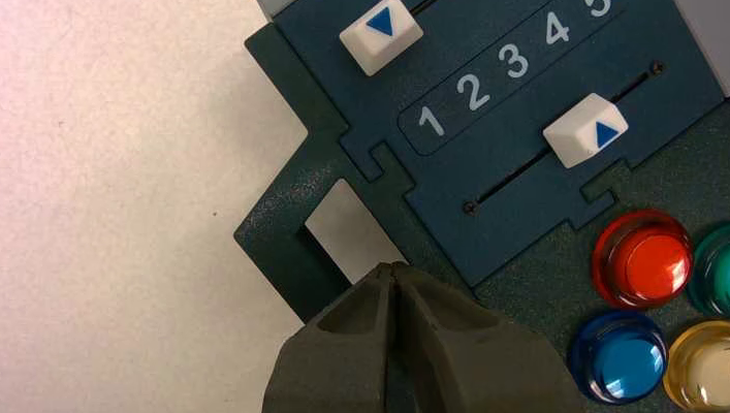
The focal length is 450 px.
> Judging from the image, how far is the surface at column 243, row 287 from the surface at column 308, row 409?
15.2 cm
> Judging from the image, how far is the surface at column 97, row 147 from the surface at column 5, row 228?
5.7 cm
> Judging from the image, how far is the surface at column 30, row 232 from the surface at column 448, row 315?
20.1 cm
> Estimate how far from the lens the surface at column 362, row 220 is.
20.7 cm
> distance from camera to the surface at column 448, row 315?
9.6 cm
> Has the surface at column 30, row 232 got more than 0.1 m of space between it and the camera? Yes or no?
Yes
